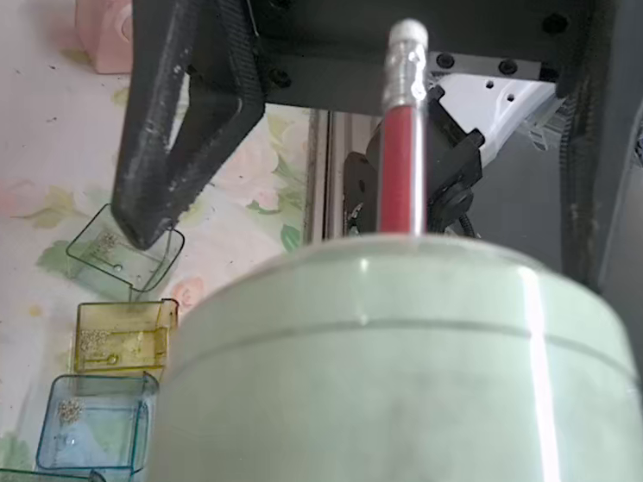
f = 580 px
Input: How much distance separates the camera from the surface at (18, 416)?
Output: 14.6 inches
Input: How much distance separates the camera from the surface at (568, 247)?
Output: 4.3 inches
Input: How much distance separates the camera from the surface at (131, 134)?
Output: 5.1 inches
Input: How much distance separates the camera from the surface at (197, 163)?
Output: 6.1 inches
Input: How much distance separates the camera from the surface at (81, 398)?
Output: 15.2 inches
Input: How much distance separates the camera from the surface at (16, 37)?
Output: 21.2 inches
